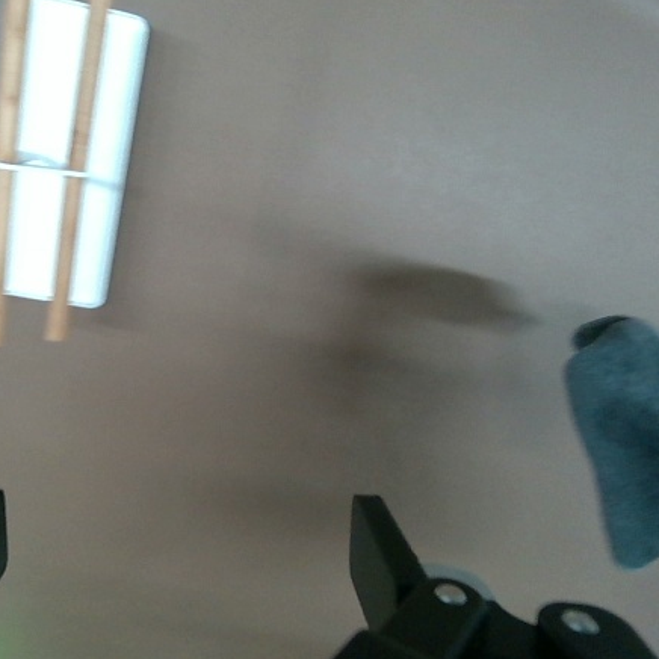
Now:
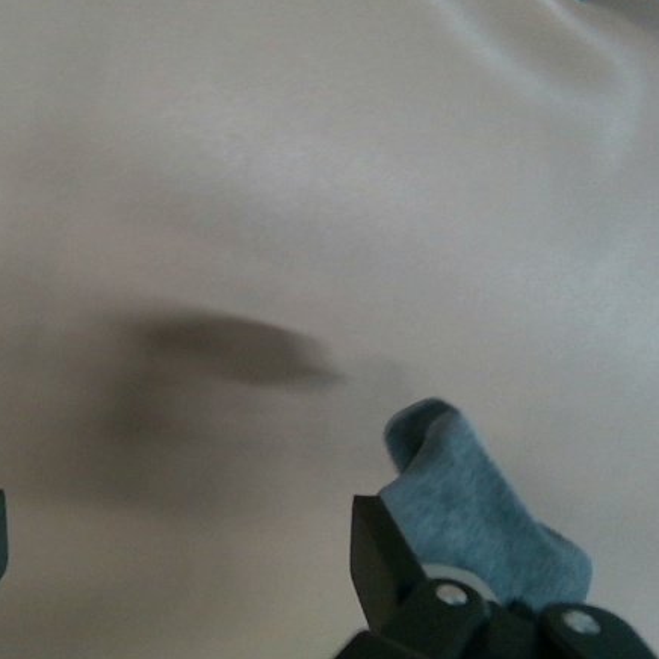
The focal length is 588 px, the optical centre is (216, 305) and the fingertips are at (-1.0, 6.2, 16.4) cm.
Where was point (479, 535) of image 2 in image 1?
out of view
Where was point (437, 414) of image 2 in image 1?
[618, 320]
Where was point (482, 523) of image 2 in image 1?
out of view
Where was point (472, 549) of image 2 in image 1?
[653, 402]
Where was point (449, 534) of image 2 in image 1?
[630, 389]
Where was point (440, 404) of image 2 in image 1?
[621, 317]
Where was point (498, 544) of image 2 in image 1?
out of view
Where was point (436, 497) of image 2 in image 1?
[616, 362]
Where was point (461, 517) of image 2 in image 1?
[642, 378]
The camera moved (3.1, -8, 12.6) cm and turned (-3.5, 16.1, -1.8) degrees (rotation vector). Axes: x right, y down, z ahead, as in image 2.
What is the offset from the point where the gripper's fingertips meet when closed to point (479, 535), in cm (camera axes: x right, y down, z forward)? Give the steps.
Same point in image 1: out of view, so can't triangulate
Depth by eye ≈ 26.4 cm
Right of the camera ≈ 12.0 cm
Down from the camera ≈ 10.4 cm
From the fingertips = (right, down, depth) − fingertips = (12.0, 10.4, 26.4) − (-1.0, 6.2, 16.4) = (13.0, 4.2, 10.0) cm
Between the fingers? no
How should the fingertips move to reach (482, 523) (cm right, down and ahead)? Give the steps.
Same point in image 1: out of view, so can't triangulate
Depth by eye ≈ 26.7 cm
Right of the camera ≈ 12.2 cm
Down from the camera ≈ 10.0 cm
From the fingertips = (right, down, depth) − fingertips = (12.2, 10.0, 26.7) − (-1.0, 6.2, 16.4) = (13.2, 3.8, 10.3) cm
Between the fingers? no
